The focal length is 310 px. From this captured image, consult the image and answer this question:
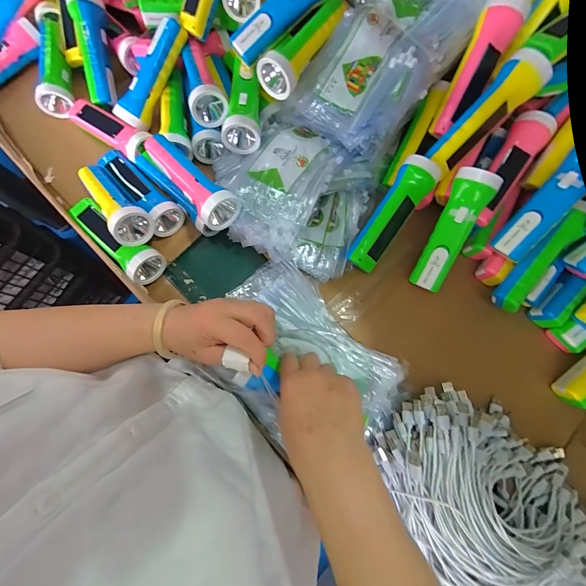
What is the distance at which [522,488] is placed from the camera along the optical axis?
0.38 m

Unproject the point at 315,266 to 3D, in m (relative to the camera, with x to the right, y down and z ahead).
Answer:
(0.032, -0.037, 0.438)

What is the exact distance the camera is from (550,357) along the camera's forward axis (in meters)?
0.43

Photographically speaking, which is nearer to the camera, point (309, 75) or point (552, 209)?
point (552, 209)

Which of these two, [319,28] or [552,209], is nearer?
[552,209]

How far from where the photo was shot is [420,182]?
408 mm

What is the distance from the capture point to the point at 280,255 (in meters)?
0.43

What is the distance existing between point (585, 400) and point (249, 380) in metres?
0.41

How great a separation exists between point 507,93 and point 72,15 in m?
0.67

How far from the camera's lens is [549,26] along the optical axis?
1.278 ft

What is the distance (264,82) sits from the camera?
42.5 cm

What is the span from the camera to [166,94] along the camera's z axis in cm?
49.7

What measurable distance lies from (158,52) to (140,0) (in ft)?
0.27

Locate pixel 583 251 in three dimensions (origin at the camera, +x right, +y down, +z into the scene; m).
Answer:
(0.379, -0.054, 0.399)

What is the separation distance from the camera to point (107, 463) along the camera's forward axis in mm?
209

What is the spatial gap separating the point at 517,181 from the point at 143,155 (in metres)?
0.55

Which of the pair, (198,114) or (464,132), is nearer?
(464,132)

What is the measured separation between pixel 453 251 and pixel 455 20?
0.30m

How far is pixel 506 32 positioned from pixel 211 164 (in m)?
0.43

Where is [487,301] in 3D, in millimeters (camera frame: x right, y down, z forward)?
(287, 13, 452)

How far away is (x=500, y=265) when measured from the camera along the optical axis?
42.7cm
